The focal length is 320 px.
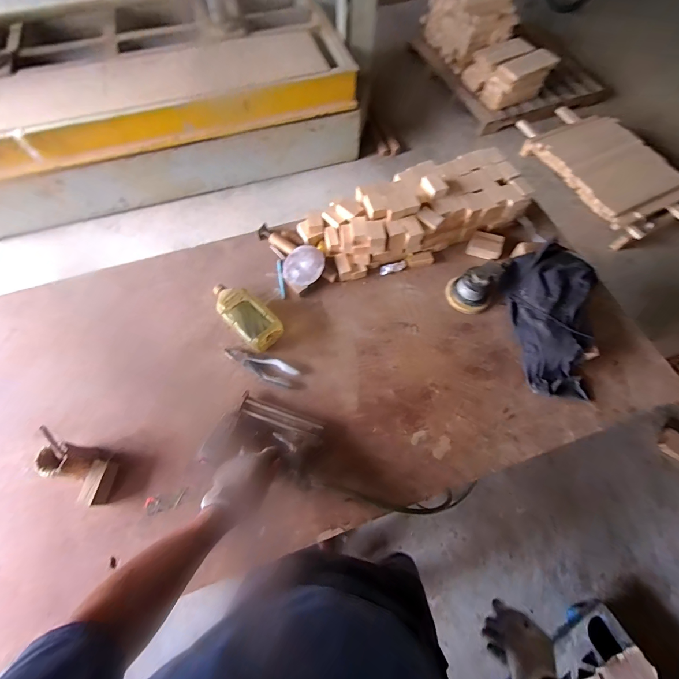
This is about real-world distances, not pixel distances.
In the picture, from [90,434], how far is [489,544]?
4.540 ft

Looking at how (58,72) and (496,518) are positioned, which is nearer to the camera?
(496,518)

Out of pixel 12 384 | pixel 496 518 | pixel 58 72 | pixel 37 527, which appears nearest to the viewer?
pixel 37 527

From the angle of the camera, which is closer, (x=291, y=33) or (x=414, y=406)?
(x=414, y=406)

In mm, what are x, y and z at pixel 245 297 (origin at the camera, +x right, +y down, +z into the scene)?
(-240, -108, 822)

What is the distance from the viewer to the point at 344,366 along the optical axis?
78.5 centimetres

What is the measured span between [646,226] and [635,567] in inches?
62.65

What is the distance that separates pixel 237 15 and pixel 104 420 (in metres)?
2.137

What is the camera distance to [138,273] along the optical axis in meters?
0.905

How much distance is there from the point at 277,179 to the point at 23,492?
6.166ft

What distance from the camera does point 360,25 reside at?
1658 millimetres

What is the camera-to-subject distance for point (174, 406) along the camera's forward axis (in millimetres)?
750

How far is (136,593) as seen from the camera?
381 mm

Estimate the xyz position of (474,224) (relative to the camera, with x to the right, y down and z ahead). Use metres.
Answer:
(0.372, -0.317, 0.883)

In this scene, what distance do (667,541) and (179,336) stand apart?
1.908 metres

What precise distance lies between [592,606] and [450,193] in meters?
1.398

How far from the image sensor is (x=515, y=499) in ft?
4.202

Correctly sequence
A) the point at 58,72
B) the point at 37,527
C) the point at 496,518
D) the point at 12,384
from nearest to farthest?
the point at 37,527 < the point at 12,384 < the point at 496,518 < the point at 58,72

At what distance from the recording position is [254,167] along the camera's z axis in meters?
1.908

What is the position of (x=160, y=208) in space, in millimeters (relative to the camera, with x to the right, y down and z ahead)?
(-1034, -760, 1860)

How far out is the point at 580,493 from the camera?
51.58 inches

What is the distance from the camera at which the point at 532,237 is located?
0.910m

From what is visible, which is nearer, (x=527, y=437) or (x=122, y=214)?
(x=527, y=437)
